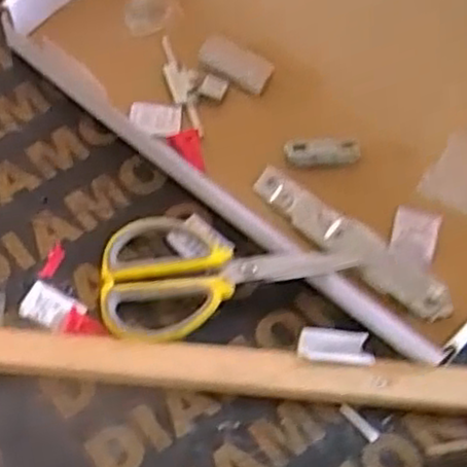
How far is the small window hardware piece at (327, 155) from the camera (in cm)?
52.5
